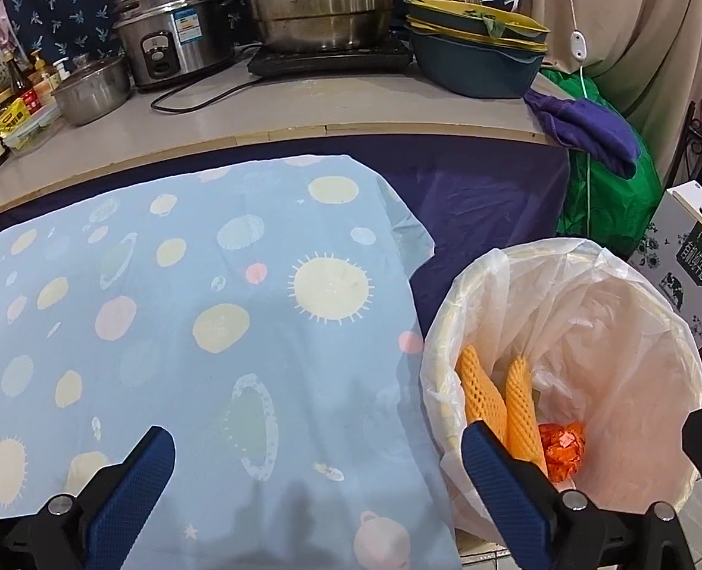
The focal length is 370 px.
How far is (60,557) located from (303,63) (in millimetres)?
650

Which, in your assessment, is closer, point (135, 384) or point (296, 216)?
point (135, 384)

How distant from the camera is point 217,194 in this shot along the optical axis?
0.376 metres

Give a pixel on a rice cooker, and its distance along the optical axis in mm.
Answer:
[171, 34], 526 mm

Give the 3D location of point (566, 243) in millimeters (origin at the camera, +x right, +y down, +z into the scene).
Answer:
(186, -39, 276)

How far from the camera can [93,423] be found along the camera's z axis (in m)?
0.209

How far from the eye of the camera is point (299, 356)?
250mm

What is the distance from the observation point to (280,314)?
10.70 inches

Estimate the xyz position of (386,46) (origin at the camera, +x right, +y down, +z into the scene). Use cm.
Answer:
(7.2, -42.6, 55.0)

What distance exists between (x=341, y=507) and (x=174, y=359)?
161mm

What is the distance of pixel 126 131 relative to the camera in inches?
19.36

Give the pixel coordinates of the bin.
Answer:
(640, 303)

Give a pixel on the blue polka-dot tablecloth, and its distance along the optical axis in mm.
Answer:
(147, 326), 266 mm

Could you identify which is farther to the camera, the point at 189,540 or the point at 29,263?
the point at 29,263

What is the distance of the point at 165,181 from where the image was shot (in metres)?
0.405

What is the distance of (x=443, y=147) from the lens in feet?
1.778

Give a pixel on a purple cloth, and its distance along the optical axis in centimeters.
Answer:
[587, 128], 39.3 centimeters

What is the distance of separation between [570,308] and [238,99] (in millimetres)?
536

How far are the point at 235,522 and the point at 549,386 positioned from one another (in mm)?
358

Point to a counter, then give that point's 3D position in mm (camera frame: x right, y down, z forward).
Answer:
(253, 124), at (-121, -212, 435)

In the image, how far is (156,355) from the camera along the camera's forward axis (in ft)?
0.815

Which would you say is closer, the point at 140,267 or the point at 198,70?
the point at 140,267

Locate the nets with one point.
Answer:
(492, 403)
